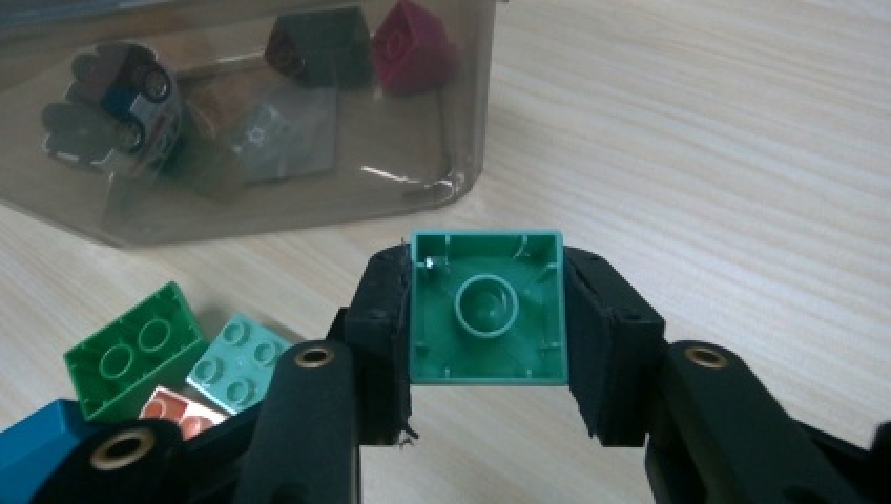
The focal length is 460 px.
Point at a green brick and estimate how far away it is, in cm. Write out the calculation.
Position in the image: (486, 341)
Edge pixels: (488, 232), (488, 383)
Apparent size = 383 - 232 = 151 px
Actual size ≈ 3.0 cm
Distance = focal length × actual size / apparent size = 460 × 3.0 / 151 = 9.1 cm
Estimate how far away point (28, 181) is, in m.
0.157
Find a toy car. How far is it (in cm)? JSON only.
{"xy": [116, 122], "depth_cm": 13.2}
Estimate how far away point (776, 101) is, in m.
0.219
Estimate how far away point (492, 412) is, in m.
0.172
